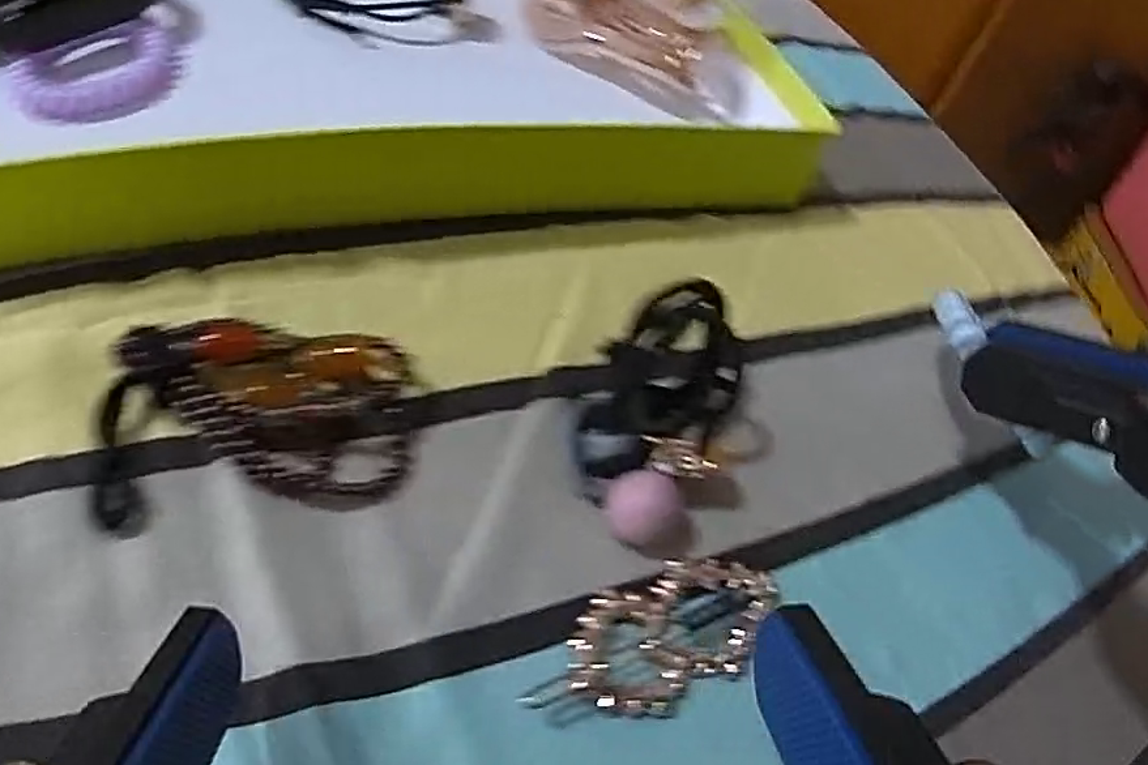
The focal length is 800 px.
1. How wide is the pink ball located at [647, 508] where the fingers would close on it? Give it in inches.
Roughly 0.6 in.
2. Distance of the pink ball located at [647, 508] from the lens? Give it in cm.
I'd say 15.5 cm.
